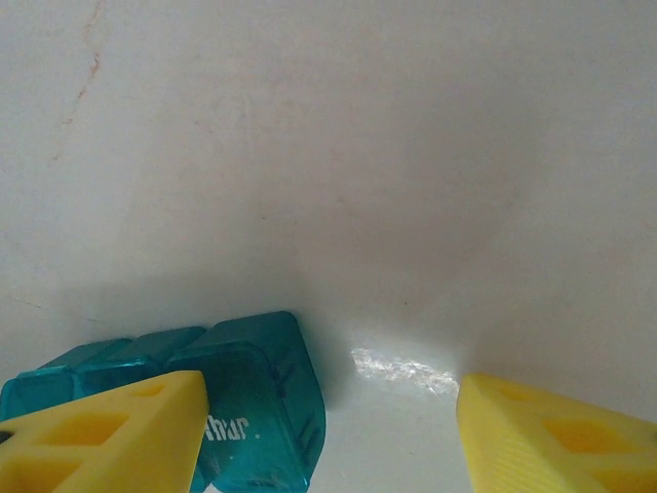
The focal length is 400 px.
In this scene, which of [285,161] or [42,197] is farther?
[42,197]

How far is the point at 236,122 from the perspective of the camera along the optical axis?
0.315 feet

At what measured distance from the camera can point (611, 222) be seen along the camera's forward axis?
79 mm

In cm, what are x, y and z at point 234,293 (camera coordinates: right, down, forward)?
(-2.5, 1.3, 11.0)

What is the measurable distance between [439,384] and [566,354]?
2.9cm

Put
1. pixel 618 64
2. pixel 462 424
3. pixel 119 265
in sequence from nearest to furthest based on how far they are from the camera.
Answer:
pixel 618 64 < pixel 462 424 < pixel 119 265

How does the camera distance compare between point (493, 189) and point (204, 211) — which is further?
point (204, 211)

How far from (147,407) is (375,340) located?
53 millimetres

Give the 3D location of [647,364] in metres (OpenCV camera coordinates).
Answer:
(0.067, 0.025, 0.084)

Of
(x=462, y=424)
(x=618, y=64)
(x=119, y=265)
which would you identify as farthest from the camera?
(x=119, y=265)

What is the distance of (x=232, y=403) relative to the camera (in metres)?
0.092

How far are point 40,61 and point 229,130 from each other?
5.9 cm

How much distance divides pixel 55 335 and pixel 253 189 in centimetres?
9.4

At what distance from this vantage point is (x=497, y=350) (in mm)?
93

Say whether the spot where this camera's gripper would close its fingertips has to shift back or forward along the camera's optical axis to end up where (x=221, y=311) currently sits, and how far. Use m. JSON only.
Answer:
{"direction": "forward", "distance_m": 0.019}

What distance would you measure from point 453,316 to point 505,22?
61 millimetres

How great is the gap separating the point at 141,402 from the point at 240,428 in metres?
0.027

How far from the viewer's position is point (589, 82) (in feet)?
0.242

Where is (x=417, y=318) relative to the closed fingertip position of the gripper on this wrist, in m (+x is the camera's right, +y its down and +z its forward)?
(0.020, -0.016, 0.002)

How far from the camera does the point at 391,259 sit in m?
0.094

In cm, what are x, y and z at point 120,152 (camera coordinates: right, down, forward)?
(-5.5, -2.5, 10.8)

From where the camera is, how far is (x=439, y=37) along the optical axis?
0.079 m

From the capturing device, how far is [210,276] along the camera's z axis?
0.110 metres

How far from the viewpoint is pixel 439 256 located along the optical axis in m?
0.091

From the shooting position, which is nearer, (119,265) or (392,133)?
(392,133)

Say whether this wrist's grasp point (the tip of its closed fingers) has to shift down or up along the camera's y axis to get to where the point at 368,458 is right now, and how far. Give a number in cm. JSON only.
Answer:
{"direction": "down", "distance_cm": 2.5}

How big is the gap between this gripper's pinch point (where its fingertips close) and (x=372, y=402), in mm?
18
